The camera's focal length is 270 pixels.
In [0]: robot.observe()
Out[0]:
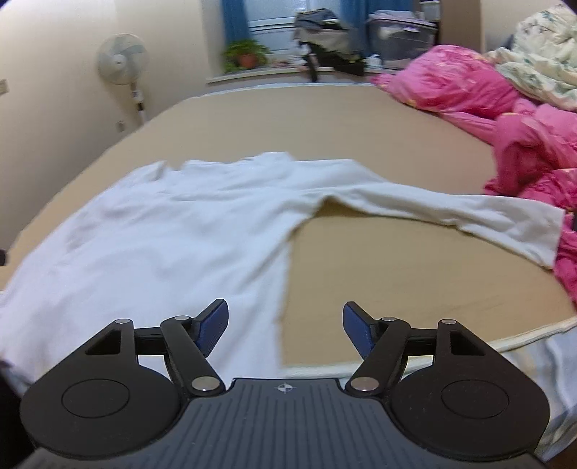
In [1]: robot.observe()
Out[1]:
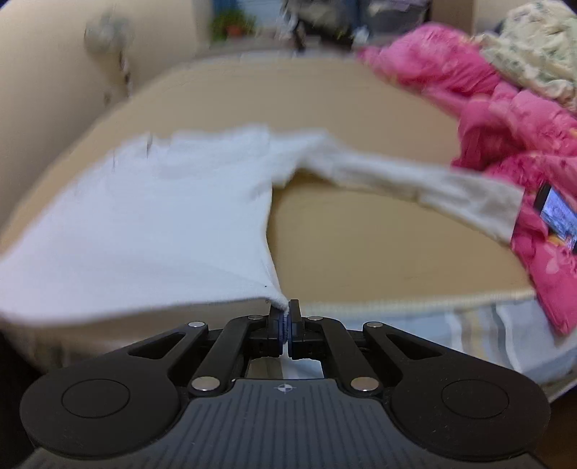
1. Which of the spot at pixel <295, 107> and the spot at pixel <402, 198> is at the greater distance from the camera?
spot at pixel <295, 107>
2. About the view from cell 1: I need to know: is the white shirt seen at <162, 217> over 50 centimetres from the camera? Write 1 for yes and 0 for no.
0
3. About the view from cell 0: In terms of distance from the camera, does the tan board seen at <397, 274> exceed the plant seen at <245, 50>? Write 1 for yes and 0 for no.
0
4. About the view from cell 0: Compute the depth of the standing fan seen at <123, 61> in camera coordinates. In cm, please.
141.8
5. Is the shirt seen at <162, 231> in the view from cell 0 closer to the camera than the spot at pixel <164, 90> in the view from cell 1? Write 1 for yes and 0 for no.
1
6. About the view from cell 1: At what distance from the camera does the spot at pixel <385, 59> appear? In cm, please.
97.9
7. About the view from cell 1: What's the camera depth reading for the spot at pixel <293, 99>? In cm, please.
80.5
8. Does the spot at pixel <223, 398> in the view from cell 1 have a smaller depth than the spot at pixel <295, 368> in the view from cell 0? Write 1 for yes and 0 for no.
1
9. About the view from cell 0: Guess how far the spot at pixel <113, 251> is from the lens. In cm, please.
37.8
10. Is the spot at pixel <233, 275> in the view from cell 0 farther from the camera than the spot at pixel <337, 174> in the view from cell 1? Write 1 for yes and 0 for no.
0
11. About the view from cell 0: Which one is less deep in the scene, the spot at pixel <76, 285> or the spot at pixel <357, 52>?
spot at pixel <76, 285>
